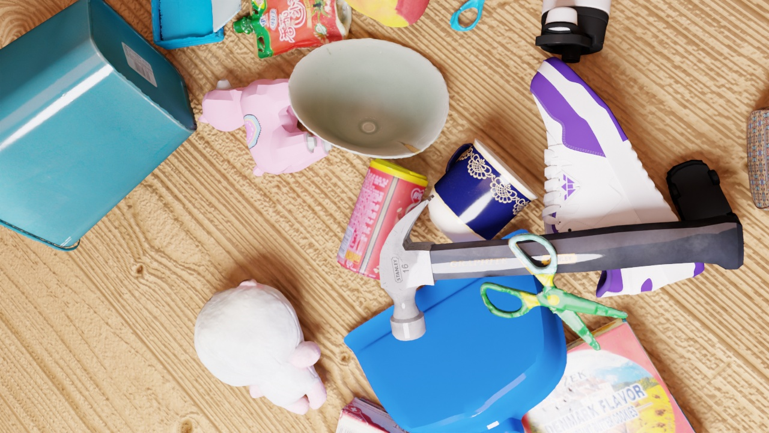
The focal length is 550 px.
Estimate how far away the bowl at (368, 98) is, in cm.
60.3
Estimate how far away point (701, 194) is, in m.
0.51
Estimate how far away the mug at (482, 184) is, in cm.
57.6
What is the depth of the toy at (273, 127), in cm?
65.0
